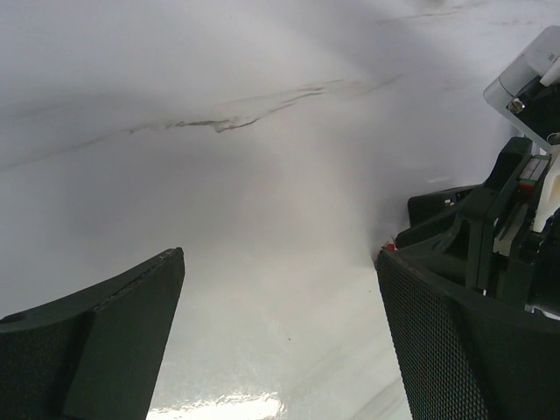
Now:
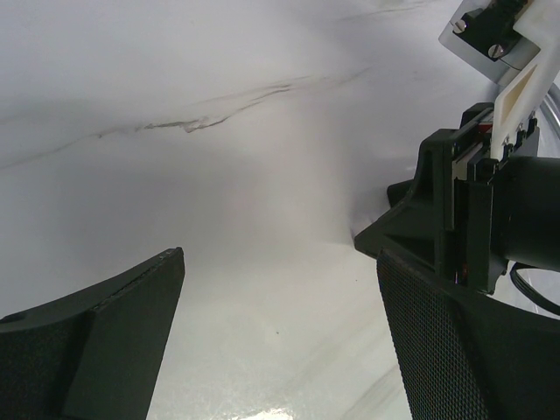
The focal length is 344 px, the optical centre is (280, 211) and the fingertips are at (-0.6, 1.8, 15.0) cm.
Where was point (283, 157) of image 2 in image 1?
[308, 163]
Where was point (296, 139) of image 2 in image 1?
[323, 145]
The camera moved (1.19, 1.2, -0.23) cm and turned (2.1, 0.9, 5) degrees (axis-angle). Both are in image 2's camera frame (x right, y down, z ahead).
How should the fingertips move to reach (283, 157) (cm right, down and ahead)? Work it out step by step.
Same point in image 1: (308, 163)
Lens distortion: small
Corrected for the turn = (308, 163) rotated by (-2.1, -0.9, -5) degrees = (299, 174)
Parallax in y = 174 - 157 = 17 px
Pixels from centre = 174 - 211 = -37 px
Depth = (focal length × move down - pixels from centre × move ahead) / parallax = (344 × 1.2 - (-37) × (-0.23)) / 17 = (412.8 - 8.51) / 17 = 404.29 / 17 = 23.8 cm
Right of the camera = (x - centre x) × depth / focal length = (283 - 280) × 23.8 / 344 = 0.2 cm
Down from the camera = (y - centre y) × depth / focal length = (157 - 211) × 23.8 / 344 = -3.7 cm
From the fingertips = (right, down, depth) - fingertips = (0.2, -3.7, 23.8) - (-0.6, 1.8, 15.0) = (0.8, -5.5, 8.8) cm
Would the fingertips close on that exact spot? no
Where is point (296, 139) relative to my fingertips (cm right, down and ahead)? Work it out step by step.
Same point in image 1: (323, 145)
Lens distortion: small
Corrected for the turn = (323, 145) rotated by (-2.1, -0.9, -5) degrees = (312, 155)
Parallax in x = 312 - 296 = 16 px
Pixels from centre = 312 - 280 = 32 px
Depth = (focal length × move right - pixels from centre × move ahead) / parallax = (344 × 1.19 - 32 × (-0.23)) / 16 = (409.36 - (-7.36)) / 16 = 416.72 / 16 = 26.0 cm
Right of the camera = (x - centre x) × depth / focal length = (296 - 280) × 26.0 / 344 = 1.2 cm
Down from the camera = (y - centre y) × depth / focal length = (139 - 211) × 26.0 / 344 = -5.4 cm
From the fingertips = (right, down, depth) - fingertips = (1.2, -5.4, 26.0) - (-0.6, 1.8, 15.0) = (1.8, -7.2, 11.0) cm
Would the fingertips close on that exact spot? no
